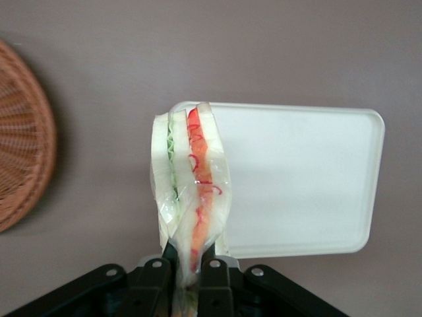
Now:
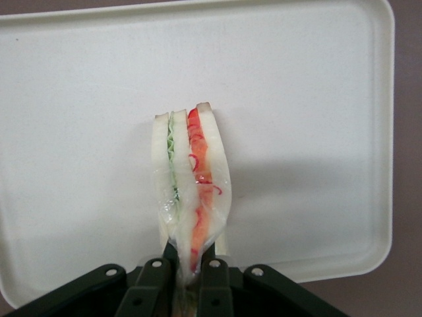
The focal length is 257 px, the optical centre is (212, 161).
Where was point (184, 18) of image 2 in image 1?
[288, 111]
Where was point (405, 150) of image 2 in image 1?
[381, 190]
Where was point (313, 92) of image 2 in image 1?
[343, 155]
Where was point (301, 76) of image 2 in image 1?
[338, 147]
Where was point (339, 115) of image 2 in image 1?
[353, 168]
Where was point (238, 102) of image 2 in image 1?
[306, 156]
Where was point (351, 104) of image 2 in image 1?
[359, 163]
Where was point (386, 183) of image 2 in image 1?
[370, 206]
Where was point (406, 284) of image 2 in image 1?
[372, 260]
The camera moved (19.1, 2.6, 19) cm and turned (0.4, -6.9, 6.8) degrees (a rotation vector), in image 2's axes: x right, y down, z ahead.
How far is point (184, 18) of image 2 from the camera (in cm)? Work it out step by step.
Same point in image 1: (288, 111)
Lens distortion: small
Corrected for the turn = (288, 111) rotated by (-0.4, 6.9, -6.8) degrees = (316, 100)
Parallax in x = 316 − 184 = 132 px
Pixels from centre = 316 − 212 = 104 px
Depth = (focal length × move right − pixels from centre × move ahead) / parallax = (257 × 19.1 − 104 × 19) / 132 = (4908.7 − 1976) / 132 = 2932.7 / 132 = 22.2 cm
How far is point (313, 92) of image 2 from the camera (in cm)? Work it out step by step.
Same point in image 1: (343, 155)
Lens distortion: small
Corrected for the turn = (343, 155) rotated by (-0.4, 6.9, -6.8) degrees = (383, 138)
Parallax in x = 383 − 313 = 70 px
Pixels from centre = 383 − 212 = 171 px
Depth = (focal length × move right − pixels from centre × move ahead) / parallax = (257 × 19.1 − 171 × 19) / 70 = (4908.7 − 3249) / 70 = 1659.7 / 70 = 23.7 cm
